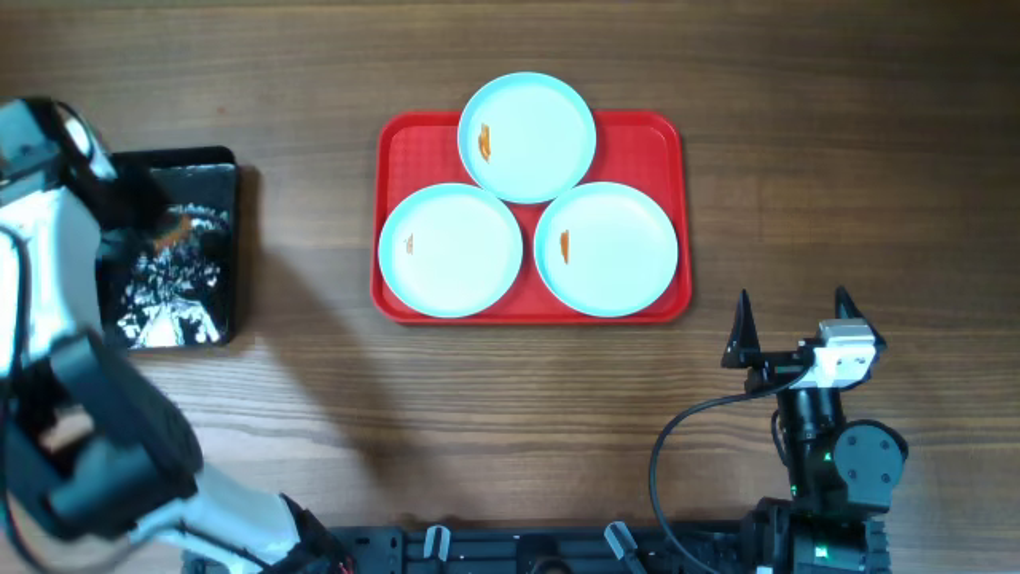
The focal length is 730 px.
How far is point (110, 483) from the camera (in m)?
0.460
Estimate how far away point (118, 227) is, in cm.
71.9
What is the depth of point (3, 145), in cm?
62.4
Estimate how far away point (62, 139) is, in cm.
66.0
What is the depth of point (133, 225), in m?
0.751
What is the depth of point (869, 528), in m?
0.646
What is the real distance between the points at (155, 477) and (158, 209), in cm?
38.0
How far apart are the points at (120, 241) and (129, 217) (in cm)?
4.3
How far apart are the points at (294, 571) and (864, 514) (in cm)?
51.6
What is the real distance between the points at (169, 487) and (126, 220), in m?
0.350
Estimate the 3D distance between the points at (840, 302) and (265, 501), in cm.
59.1
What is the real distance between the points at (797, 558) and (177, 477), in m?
0.502
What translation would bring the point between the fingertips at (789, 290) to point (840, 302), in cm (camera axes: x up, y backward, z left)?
-1.1, 0.9, -4.8
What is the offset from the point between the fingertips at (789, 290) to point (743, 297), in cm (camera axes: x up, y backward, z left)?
-0.6, 1.2, 5.1
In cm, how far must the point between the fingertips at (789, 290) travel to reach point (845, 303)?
5.4
